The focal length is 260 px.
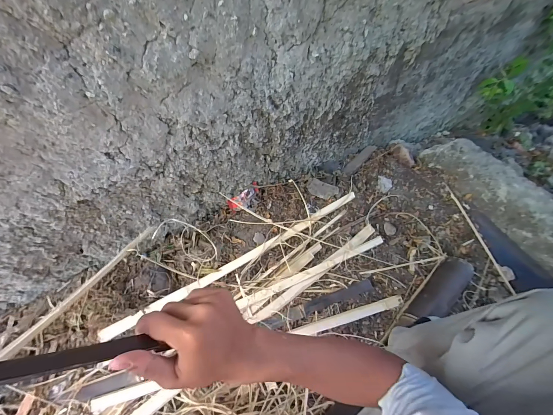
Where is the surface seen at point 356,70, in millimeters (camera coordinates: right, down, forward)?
(235, -403, 757)

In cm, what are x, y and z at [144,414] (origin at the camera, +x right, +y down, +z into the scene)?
(-33.3, 52.1, 64.7)

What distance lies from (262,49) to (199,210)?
0.510 meters

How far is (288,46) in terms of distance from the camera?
0.603 metres

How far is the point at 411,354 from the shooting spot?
1.590ft

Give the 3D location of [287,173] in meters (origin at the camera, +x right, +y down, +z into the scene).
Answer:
(0.042, -0.124, 0.944)

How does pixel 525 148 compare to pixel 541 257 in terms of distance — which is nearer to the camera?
pixel 541 257

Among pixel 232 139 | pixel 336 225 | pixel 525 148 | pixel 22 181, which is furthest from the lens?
pixel 525 148

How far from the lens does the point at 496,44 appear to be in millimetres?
1105

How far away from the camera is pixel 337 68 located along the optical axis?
28.14 inches

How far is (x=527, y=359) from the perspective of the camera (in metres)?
0.283

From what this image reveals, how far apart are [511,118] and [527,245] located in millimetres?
1236

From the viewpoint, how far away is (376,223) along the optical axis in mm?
919

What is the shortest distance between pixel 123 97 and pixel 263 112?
0.330 meters

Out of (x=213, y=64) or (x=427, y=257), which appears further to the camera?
(x=427, y=257)

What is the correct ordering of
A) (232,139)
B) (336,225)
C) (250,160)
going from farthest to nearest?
1. (336,225)
2. (250,160)
3. (232,139)

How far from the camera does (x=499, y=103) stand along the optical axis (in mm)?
1553

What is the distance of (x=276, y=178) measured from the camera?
36.75 inches

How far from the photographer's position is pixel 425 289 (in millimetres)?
775

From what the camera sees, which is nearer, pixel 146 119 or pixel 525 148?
pixel 146 119

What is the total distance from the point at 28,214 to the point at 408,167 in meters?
1.185

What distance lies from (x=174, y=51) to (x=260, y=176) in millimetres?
457

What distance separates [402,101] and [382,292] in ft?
2.461
